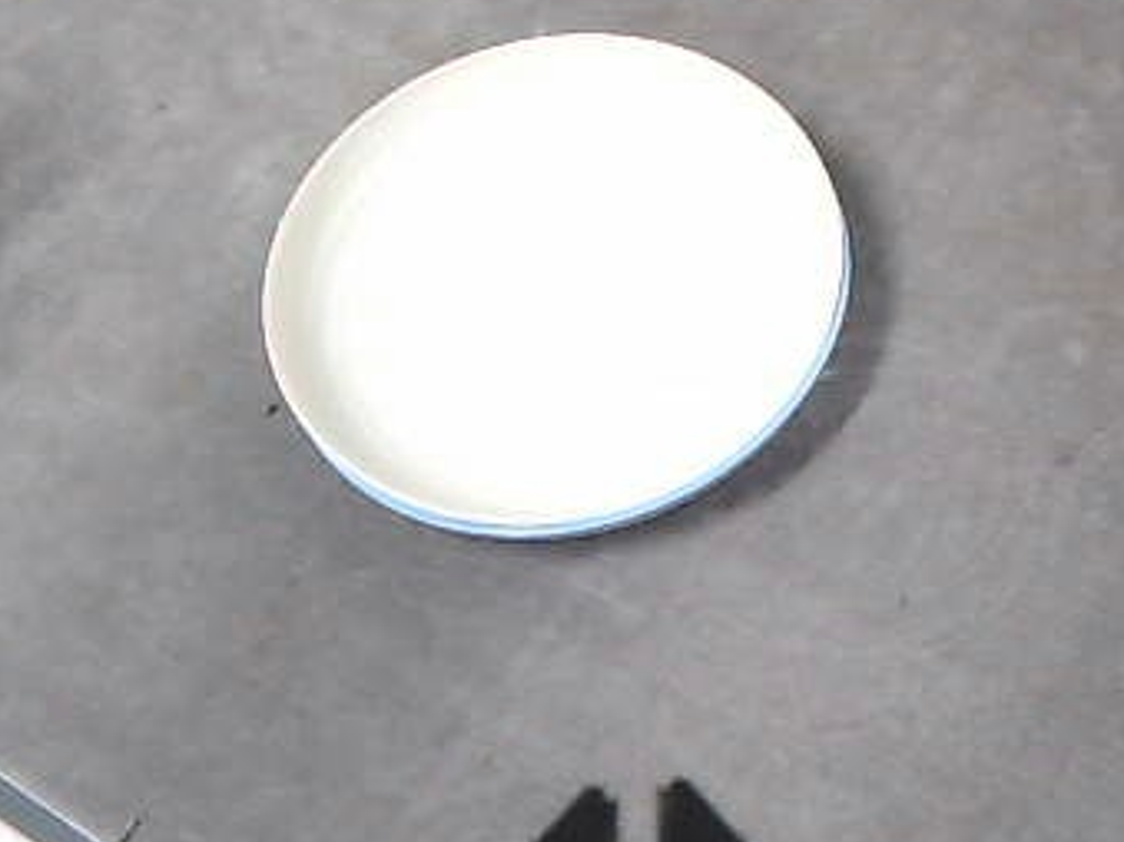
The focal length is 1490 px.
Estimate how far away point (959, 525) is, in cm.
46.5
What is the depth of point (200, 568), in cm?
51.3
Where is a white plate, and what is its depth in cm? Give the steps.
Pixel: (545, 270)
Edge pixels: (296, 417), (818, 156)
Size in pixels = √((818 − 296)² + (417 − 156)²) = 584 px
Real size ≈ 20.0 cm
Depth = focal length × real size ÷ size in pixels = 1490 × 20.0 ÷ 584 = 51.0 cm
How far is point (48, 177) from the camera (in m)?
0.629
